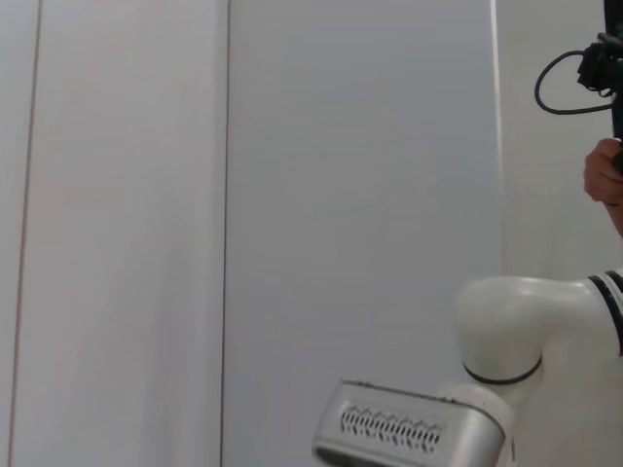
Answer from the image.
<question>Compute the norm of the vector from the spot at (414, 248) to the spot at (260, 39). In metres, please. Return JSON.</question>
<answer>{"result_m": 0.406}</answer>
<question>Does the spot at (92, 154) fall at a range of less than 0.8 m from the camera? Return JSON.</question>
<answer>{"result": true}</answer>
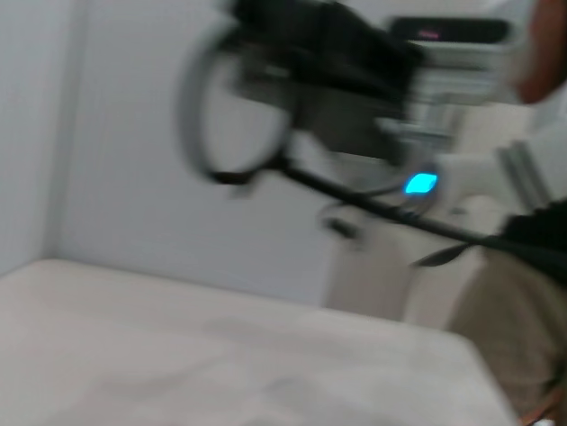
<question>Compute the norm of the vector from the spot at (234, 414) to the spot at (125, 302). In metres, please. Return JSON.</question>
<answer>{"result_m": 0.245}</answer>
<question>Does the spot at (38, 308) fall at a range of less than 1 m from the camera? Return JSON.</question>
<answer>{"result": true}</answer>
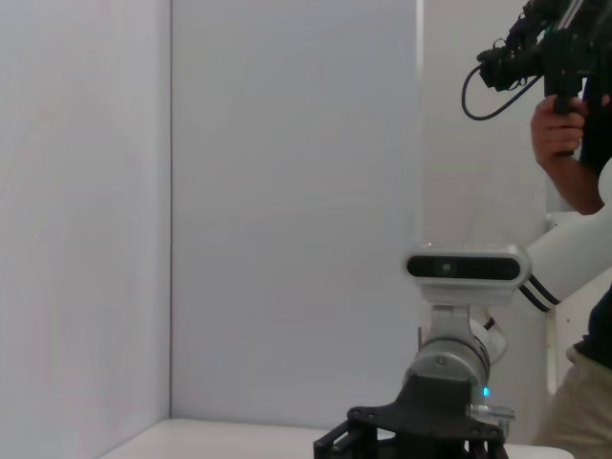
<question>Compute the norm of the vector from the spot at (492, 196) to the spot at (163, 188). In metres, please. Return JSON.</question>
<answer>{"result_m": 1.009}</answer>
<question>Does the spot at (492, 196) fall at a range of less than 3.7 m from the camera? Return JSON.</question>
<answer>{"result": true}</answer>
